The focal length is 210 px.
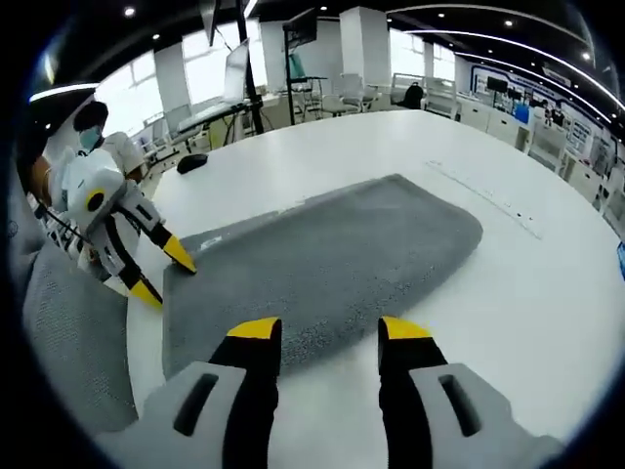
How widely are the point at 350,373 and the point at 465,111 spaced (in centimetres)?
286.1

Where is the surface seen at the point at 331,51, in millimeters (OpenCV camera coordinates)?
(193, -4093, 3505)

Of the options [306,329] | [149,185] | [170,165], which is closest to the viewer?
[306,329]

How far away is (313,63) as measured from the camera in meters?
3.580

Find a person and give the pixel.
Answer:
[93, 132]

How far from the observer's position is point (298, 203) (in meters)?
0.292

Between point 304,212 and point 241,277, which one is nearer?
point 241,277

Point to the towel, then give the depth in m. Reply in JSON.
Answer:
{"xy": [332, 259], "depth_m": 0.206}

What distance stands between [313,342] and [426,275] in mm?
122

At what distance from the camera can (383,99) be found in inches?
108.39

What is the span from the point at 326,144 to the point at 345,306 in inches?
16.15

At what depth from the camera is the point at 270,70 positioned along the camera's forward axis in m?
3.425

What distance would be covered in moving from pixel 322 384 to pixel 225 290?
0.418ft

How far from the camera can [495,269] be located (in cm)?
17.6

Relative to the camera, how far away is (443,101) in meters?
1.937

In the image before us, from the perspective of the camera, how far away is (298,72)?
4.631 feet

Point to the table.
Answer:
(508, 293)

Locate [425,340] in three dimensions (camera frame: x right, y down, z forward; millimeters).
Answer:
(44, 49, 71)

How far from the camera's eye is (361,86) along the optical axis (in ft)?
8.953

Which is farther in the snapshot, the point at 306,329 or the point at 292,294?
the point at 292,294
